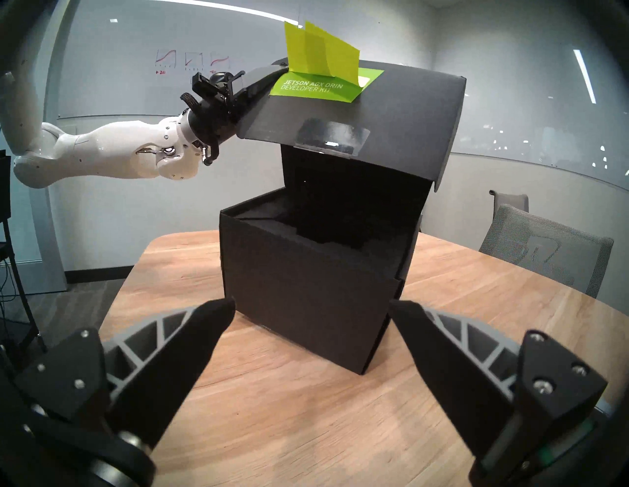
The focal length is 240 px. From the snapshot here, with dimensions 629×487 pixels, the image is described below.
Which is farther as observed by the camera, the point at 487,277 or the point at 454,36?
the point at 454,36

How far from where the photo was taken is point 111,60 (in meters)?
1.203

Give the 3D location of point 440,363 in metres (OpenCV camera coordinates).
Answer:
(0.042, 0.042, 0.071)

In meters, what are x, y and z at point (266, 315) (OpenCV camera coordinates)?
(-0.061, 0.109, 0.324)

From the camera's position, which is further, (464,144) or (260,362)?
(464,144)

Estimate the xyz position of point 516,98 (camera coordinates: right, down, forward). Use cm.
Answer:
(194.1, -131.1, 182.6)

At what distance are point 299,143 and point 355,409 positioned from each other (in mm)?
297

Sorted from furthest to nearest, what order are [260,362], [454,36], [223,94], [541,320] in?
[454,36], [541,320], [223,94], [260,362]

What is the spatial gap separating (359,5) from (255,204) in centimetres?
270.8

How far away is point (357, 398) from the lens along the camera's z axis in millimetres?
251

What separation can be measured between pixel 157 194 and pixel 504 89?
10.617 ft

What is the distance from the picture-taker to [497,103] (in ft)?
6.556

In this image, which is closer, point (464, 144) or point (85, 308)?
point (85, 308)

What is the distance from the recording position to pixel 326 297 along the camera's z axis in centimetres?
26.2

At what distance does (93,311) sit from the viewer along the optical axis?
1281 millimetres

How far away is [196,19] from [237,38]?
0.321 m

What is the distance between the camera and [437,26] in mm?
2365

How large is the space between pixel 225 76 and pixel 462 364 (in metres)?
0.444

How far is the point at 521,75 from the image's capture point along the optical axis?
1.721m

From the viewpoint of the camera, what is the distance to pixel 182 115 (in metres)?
0.366

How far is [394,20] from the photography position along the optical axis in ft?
6.911

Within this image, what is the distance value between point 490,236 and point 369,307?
885 millimetres

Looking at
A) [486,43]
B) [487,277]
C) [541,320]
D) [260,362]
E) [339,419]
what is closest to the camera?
[339,419]
